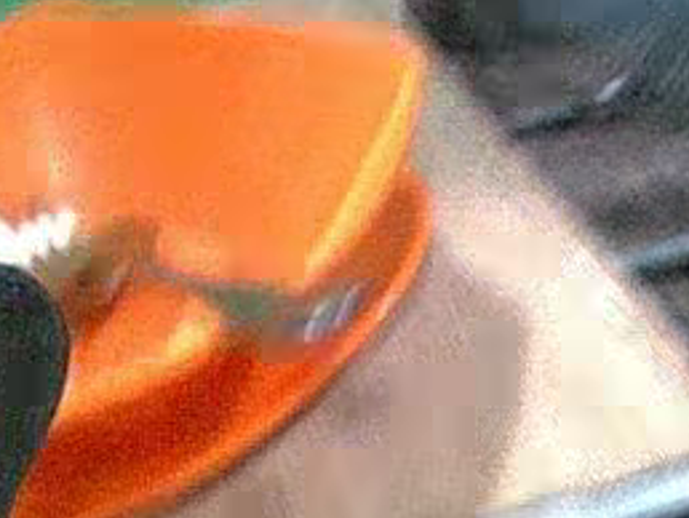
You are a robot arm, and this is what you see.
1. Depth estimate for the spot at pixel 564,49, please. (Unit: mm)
Looking through the camera, the spot at pixel 564,49 is about 799 mm away.
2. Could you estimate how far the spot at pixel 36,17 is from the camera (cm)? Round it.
In camera coordinates, the spot at pixel 36,17 has a depth of 35 cm.
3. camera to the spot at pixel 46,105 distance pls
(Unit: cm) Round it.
The estimated depth of the spot at pixel 46,105 from the camera is 35 cm.
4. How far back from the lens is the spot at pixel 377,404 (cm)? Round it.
The distance from the camera to the spot at pixel 377,404 is 27 cm.
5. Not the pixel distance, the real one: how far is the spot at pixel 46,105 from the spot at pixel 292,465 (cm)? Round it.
The actual distance between the spot at pixel 46,105 and the spot at pixel 292,465 is close to 16 cm.
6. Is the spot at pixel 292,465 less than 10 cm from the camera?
Nope
